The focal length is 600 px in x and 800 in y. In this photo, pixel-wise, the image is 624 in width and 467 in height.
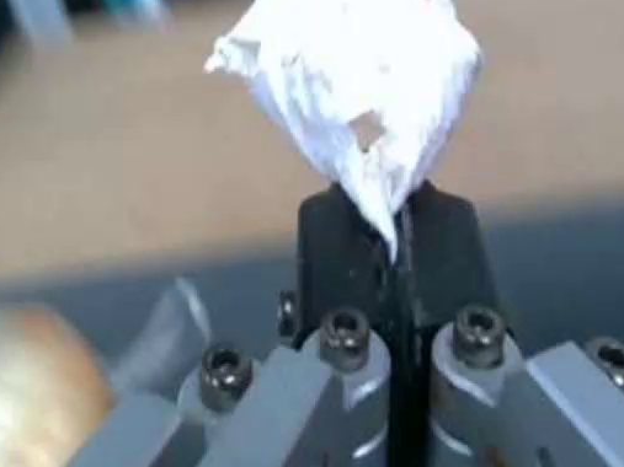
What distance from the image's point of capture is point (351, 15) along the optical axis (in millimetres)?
123

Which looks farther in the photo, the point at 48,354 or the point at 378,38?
the point at 48,354

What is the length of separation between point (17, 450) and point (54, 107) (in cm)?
28.3

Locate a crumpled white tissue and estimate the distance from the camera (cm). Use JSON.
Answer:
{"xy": [352, 60], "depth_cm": 11.7}

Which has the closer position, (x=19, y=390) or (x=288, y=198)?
(x=19, y=390)

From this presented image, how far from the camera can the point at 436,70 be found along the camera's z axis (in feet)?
0.393

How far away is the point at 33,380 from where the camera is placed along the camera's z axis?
22.2 cm

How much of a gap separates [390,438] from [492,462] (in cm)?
1.9

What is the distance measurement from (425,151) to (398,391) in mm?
35

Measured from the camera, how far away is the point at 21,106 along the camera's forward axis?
457 millimetres

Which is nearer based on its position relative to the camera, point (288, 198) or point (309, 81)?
point (309, 81)

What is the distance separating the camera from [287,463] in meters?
0.072

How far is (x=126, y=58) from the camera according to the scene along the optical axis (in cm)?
48.5

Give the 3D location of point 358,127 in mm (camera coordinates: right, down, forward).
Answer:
(9, -16, 116)

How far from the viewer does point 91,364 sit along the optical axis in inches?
9.97

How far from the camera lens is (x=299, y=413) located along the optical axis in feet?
0.256

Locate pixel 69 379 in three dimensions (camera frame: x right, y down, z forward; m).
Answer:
(-0.093, 0.042, 0.234)

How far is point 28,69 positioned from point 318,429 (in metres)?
0.492
